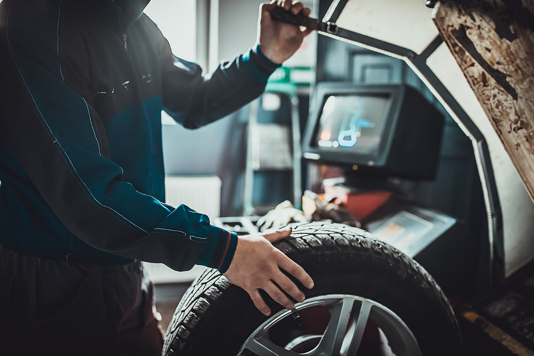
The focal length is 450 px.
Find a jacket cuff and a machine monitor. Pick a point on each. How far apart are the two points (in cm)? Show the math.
Jacket cuff: at (219, 249), depth: about 89.1 cm
Machine monitor: at (374, 129), depth: about 175.0 cm
Difference in the image plane: about 61.6 cm
Depth difference = 175.0 - 89.1 = 85.9 cm
Distance = sqrt(difference in the image plane^2 + depth difference^2) = sqrt(61.6^2 + 85.9^2) = 105.7 cm
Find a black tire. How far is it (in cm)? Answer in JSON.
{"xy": [331, 273], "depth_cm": 97.3}
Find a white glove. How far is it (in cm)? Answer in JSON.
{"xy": [281, 216], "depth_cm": 161.6}
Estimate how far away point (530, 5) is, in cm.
91.6
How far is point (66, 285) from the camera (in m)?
1.05
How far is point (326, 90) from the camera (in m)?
1.95
